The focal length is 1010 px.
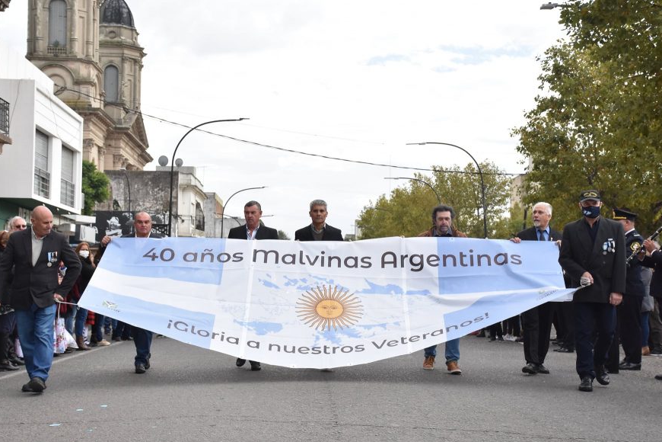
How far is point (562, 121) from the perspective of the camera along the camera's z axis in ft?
129

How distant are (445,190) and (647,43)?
60.5 metres

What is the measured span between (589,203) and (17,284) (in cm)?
588

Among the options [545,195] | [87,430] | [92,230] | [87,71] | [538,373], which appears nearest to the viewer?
[87,430]

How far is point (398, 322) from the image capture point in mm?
11231

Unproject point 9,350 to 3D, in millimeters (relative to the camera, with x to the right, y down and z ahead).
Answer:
(-4230, 1697, 13238)

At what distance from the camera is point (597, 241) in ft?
34.9

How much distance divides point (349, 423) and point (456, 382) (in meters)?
3.10

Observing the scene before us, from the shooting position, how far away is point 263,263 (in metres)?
11.6

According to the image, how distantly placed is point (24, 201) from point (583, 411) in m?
34.6

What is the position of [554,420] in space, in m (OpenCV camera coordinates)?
(1.81, 1.61, 8.22)

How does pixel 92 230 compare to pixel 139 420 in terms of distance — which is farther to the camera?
pixel 92 230

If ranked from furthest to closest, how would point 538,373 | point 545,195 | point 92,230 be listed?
point 92,230
point 545,195
point 538,373

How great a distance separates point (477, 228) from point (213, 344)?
6677cm

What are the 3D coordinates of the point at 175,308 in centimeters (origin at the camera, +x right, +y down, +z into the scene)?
(-173, 97, 1120)

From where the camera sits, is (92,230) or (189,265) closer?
(189,265)

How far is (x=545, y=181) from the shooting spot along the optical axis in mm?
39152

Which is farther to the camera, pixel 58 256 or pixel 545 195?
pixel 545 195

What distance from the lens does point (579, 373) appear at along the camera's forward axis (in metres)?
10.4

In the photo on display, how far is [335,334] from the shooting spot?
1108cm

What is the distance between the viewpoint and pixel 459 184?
77.4 metres

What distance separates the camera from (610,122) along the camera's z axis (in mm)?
31567

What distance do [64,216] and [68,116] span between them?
545 centimetres
